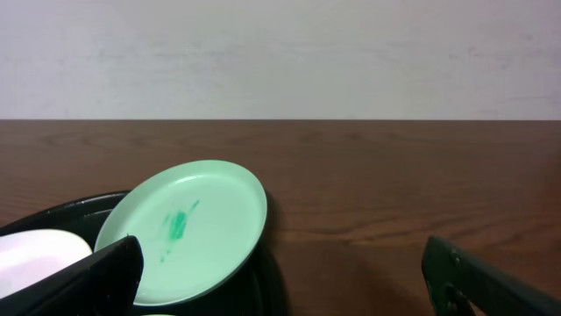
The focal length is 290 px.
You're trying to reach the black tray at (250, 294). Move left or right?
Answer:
left
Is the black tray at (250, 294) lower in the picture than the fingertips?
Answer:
yes
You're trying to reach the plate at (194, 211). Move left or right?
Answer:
left
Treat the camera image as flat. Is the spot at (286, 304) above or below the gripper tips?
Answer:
below
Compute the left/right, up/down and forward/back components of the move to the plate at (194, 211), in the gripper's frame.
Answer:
9.7 cm to the left, 12.1 cm down, 19.7 cm forward
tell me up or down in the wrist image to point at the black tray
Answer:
down
